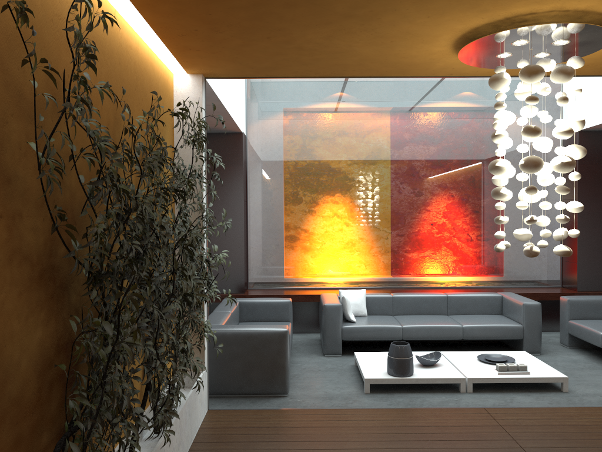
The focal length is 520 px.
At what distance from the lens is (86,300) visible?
2.66 meters

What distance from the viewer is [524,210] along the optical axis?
825 cm

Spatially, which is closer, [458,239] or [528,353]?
[528,353]

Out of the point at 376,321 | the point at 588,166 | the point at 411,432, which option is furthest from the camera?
the point at 588,166

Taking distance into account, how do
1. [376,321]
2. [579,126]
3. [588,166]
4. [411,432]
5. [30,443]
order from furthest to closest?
[588,166] → [376,321] → [411,432] → [579,126] → [30,443]

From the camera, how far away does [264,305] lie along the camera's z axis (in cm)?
679

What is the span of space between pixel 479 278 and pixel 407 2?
6.05m

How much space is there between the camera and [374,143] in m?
8.22

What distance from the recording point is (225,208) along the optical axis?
7.75m

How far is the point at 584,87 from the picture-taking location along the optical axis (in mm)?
7585

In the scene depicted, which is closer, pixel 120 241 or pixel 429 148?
pixel 120 241

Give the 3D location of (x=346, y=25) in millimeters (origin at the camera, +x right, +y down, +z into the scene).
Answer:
(298, -1310, 3411)

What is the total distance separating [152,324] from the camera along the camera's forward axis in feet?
9.30

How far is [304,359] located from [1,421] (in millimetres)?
4707

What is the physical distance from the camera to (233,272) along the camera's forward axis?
777 centimetres

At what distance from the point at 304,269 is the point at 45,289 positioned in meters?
6.14

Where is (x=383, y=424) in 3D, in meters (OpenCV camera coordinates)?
(0.69, 1.66, 4.36)

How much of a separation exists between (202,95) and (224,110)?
63.3 inches

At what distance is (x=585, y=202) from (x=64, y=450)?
7.78m

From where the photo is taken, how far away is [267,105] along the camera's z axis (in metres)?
8.21

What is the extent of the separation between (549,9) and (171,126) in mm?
2958

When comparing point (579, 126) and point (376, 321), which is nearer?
point (579, 126)

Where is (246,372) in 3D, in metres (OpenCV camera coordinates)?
(-0.53, 1.41, 5.04)
